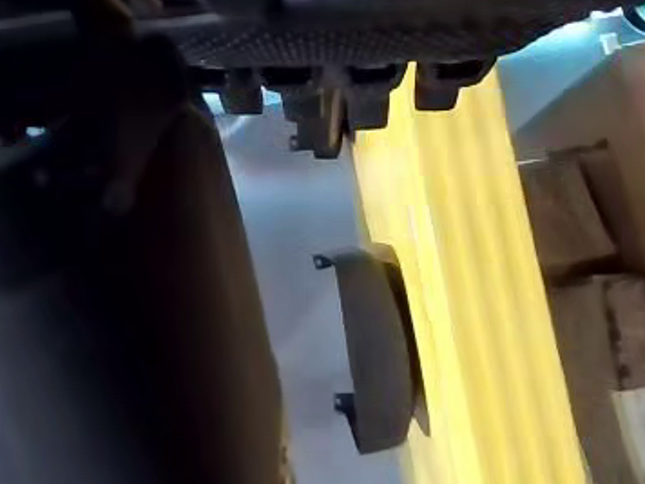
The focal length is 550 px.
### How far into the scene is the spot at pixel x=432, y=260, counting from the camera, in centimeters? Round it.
Looks like 23 centimeters.

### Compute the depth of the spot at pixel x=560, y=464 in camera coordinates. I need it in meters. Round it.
The depth is 0.23 meters.

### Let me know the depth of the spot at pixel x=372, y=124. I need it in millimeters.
Around 128 millimeters.

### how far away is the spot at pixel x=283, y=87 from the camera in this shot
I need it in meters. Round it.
It's about 0.10 meters away.

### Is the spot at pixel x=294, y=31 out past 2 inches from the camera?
yes

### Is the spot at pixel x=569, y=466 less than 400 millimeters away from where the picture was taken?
yes

